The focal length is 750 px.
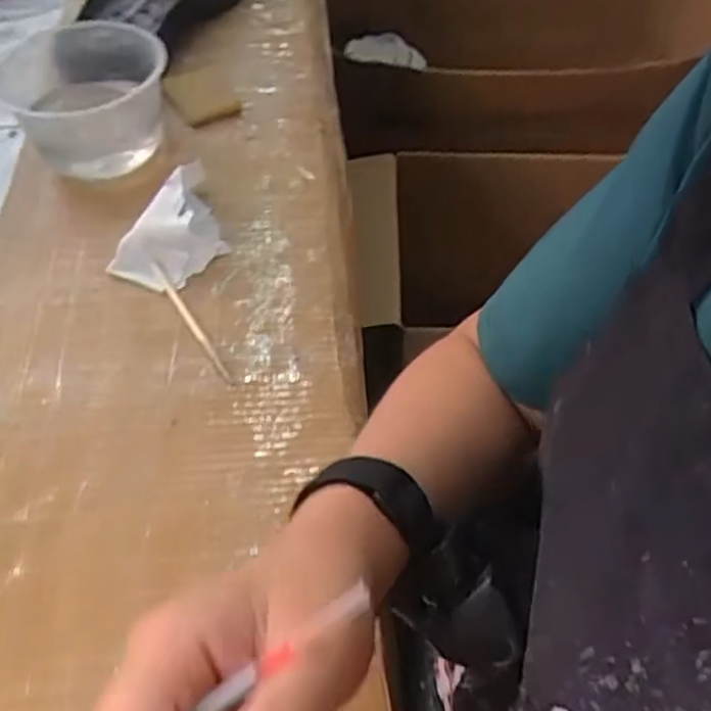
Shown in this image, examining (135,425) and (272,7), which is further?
(272,7)

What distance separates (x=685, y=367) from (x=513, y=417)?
13.4 cm

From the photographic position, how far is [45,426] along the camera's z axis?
0.461 m

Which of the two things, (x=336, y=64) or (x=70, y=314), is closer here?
(x=70, y=314)

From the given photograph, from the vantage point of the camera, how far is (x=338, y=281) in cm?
55.5

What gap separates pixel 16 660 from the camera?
0.375m

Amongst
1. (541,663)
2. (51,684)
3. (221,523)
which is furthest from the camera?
(221,523)

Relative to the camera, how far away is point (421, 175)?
3.472 feet

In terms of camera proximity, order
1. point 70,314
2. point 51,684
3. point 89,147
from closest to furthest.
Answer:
point 51,684
point 70,314
point 89,147

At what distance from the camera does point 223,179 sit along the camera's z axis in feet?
1.951

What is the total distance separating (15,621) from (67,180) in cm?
34.9

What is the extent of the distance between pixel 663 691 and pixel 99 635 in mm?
283

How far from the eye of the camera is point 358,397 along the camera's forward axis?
19.20 inches

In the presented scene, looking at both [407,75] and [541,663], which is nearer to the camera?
[541,663]

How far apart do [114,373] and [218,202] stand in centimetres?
16.8

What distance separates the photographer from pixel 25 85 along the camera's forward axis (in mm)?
634

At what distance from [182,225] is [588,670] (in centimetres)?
40.4

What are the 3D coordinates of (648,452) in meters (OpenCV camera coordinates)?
(0.089, 0.029, 0.227)

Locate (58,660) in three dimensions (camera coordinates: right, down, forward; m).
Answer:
(-0.149, 0.154, 0.376)

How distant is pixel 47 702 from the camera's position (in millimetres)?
364

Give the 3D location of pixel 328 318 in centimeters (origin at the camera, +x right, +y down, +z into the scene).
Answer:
(-1.9, -2.6, 52.7)

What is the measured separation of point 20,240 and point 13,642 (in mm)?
299

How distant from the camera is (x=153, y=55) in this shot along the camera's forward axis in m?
0.607
